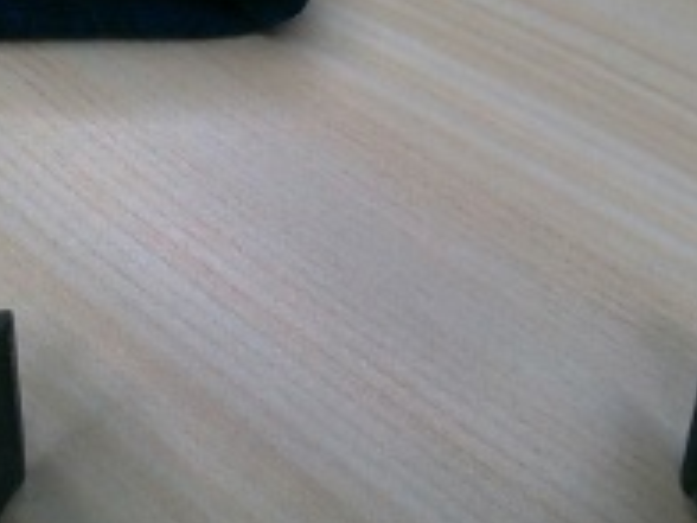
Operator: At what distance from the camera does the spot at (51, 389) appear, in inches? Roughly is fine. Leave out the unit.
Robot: 4
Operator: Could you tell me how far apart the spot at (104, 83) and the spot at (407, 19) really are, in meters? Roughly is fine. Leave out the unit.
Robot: 0.06
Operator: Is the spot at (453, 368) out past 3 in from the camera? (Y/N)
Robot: Y
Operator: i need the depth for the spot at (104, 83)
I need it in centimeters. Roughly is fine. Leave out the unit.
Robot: 13
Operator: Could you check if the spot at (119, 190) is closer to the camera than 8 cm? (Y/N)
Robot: N
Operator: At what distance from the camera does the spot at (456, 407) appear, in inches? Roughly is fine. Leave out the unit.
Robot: 4
